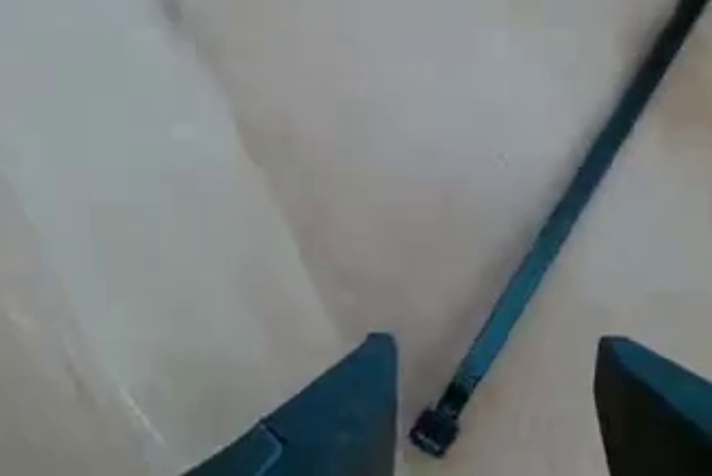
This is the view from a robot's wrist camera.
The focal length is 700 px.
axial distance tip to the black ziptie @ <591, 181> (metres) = 0.031
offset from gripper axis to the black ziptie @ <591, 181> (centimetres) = 1.7 to the right, 2.1 up
